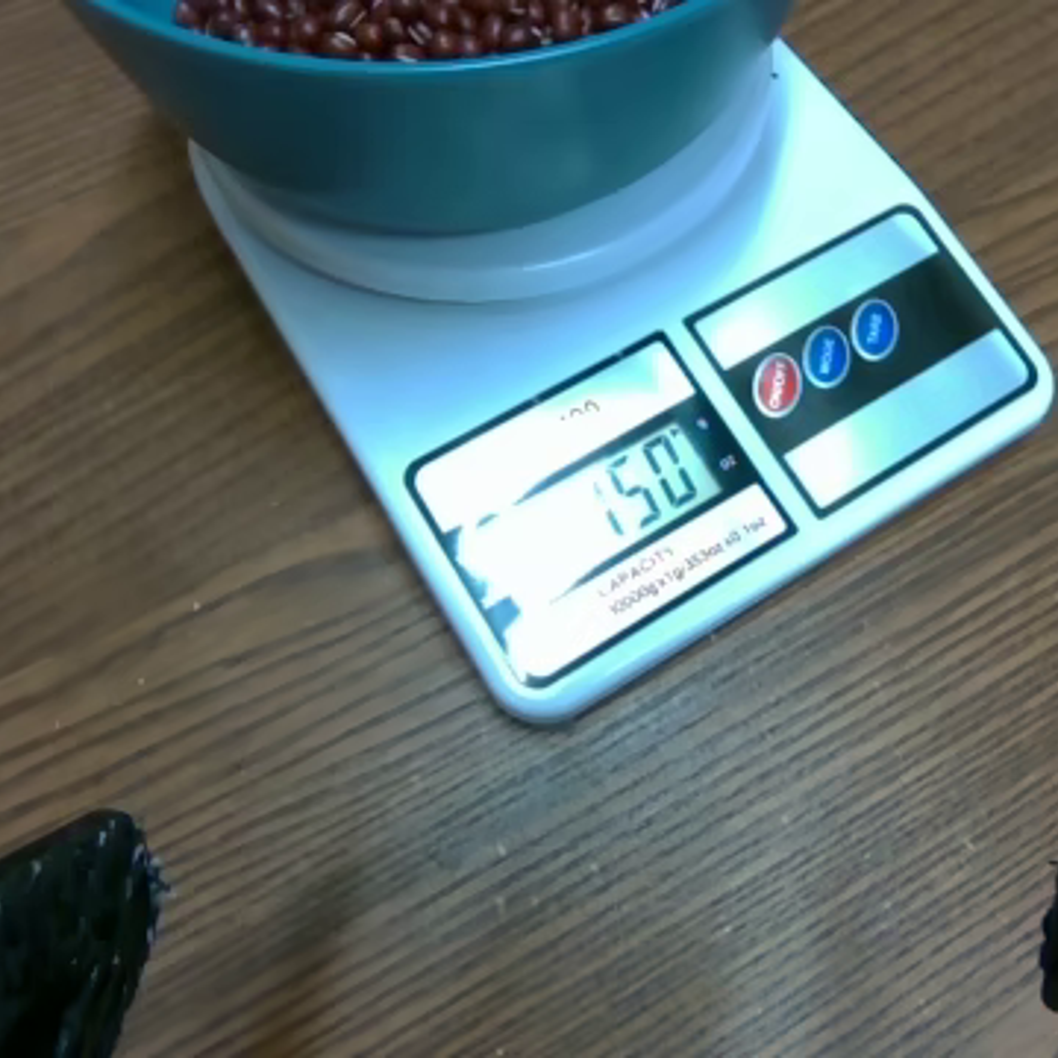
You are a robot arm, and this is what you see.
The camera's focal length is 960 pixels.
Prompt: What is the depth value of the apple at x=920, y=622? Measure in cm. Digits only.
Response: apple not visible

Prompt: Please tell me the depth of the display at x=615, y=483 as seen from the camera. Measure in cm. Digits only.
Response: 20.8

